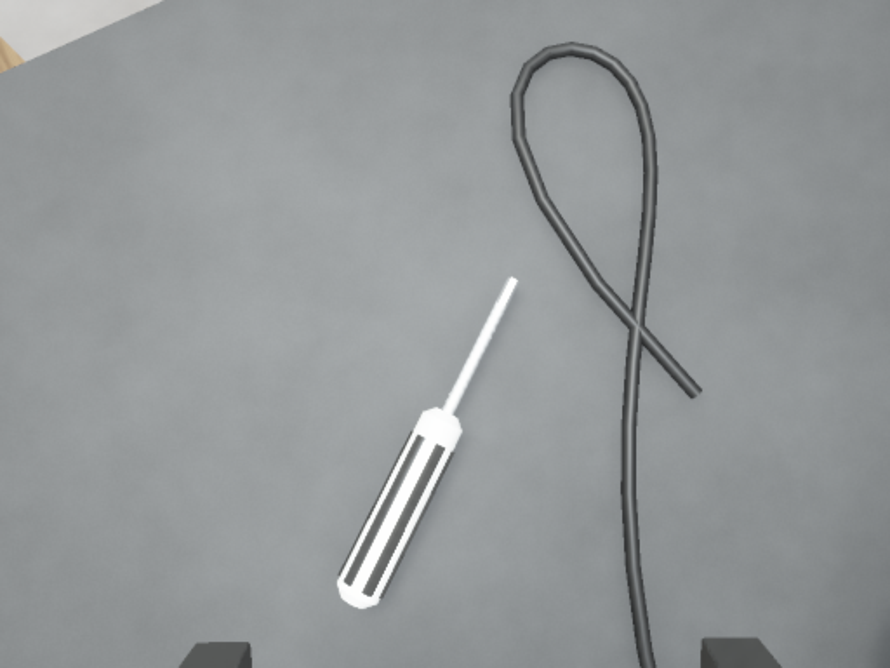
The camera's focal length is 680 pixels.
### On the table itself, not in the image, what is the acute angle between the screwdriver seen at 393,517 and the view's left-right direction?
63°

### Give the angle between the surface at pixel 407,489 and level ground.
7°

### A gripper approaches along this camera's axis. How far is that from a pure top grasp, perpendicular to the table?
9°

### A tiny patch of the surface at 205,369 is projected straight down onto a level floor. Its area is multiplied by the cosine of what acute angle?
0°

